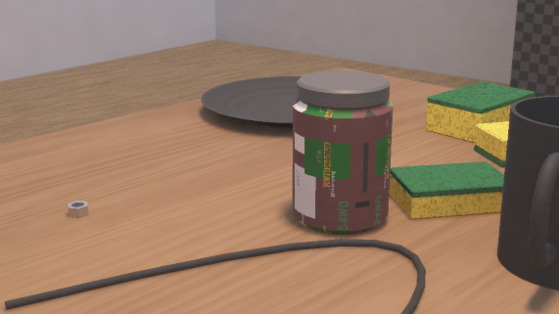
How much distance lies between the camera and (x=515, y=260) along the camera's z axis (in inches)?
20.85

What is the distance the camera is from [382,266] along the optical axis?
0.55m

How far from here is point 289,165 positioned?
0.75 m

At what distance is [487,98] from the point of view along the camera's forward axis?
2.753 feet

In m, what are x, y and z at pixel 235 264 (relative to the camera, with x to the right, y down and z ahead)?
(-0.032, 0.077, 0.547)

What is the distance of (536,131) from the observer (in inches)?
19.42

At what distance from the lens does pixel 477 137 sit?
78.1cm

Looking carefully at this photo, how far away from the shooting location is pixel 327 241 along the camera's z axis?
1.875 feet

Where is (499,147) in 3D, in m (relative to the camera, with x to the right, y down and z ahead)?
(0.213, -0.010, 0.740)

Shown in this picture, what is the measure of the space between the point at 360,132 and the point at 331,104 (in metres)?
0.03

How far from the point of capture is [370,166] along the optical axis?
57.6 centimetres

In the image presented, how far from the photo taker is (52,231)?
0.60 meters

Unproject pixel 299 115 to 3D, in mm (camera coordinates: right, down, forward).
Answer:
(15, -31, 580)
